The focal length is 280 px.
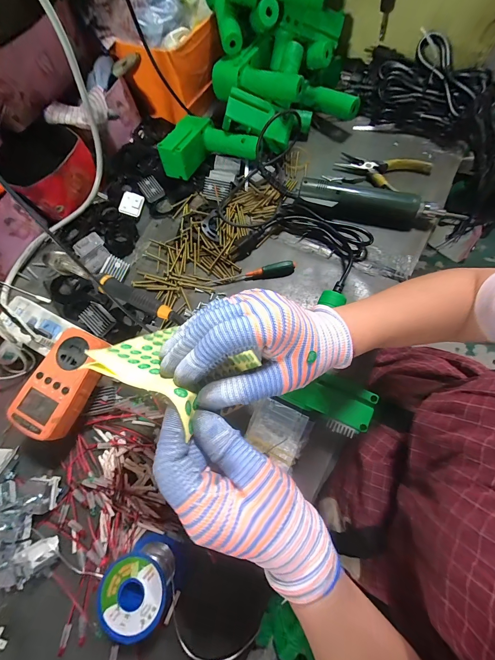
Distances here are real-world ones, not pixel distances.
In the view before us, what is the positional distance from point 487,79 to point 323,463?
0.70 m

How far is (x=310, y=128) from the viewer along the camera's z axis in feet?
1.74

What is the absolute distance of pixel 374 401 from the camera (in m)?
0.32

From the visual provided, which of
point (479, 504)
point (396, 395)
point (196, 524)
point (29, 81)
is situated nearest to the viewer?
point (196, 524)

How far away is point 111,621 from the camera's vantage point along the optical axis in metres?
0.26

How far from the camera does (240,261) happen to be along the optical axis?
1.458ft

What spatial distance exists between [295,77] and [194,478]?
56.2 cm

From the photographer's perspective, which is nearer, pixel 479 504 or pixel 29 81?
pixel 479 504

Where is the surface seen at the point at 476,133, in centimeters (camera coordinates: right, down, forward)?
(39.7, -34.1, 48.5)

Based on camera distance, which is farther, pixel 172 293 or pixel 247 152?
pixel 247 152

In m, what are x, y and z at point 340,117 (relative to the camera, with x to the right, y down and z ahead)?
(0.176, -0.401, 0.528)

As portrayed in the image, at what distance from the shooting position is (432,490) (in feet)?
0.85

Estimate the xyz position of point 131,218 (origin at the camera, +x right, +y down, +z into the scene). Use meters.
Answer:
(-0.203, -0.195, 0.488)

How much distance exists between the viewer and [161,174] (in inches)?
20.16

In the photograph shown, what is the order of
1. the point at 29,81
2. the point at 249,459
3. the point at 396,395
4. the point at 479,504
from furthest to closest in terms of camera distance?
1. the point at 29,81
2. the point at 396,395
3. the point at 479,504
4. the point at 249,459

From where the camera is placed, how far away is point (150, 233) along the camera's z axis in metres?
0.49

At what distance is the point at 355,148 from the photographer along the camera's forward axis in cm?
51.3

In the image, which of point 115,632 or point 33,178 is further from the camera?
point 33,178

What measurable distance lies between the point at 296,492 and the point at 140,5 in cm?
75.4

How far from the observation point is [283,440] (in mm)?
327

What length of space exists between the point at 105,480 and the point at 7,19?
75.1cm

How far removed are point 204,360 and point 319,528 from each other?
133 mm

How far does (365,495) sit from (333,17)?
30.01 inches
